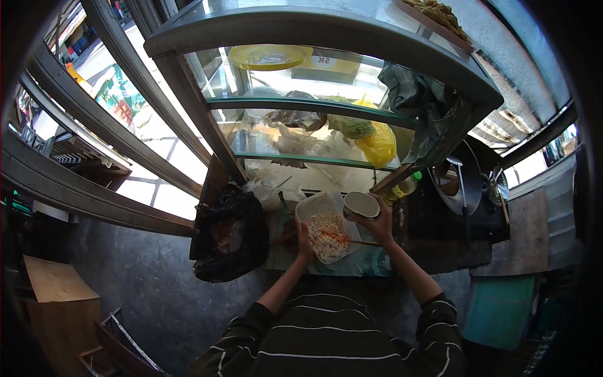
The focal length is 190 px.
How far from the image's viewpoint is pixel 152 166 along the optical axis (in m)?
0.336

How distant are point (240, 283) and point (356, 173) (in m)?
1.114

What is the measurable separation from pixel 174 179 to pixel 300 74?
45.9 centimetres

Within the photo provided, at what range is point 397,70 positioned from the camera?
26.3 cm

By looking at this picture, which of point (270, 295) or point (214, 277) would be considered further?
point (214, 277)

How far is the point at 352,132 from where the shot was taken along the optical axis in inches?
17.59

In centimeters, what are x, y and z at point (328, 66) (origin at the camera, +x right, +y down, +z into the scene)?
(9.8, -36.0, 45.3)

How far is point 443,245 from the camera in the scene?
1.999 ft

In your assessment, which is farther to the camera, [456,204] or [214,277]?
[456,204]

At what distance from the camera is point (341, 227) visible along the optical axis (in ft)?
1.922

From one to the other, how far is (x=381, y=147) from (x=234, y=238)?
459mm

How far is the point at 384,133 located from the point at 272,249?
0.514m

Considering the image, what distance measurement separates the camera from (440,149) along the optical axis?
0.732 ft

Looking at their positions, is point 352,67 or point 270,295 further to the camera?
point 352,67

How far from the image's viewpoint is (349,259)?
632 mm

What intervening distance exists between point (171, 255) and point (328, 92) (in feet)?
5.160

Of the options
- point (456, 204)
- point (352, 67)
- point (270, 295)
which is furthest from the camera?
point (456, 204)

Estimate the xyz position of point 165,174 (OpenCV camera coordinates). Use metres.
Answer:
(-0.310, -0.046, 0.389)

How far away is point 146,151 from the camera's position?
0.962 ft

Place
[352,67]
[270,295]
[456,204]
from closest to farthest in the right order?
[270,295] < [352,67] < [456,204]

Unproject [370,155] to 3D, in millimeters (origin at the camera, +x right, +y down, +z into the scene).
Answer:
(189, -97, 447)

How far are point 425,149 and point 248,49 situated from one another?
0.438 metres

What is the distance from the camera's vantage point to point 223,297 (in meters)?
1.238
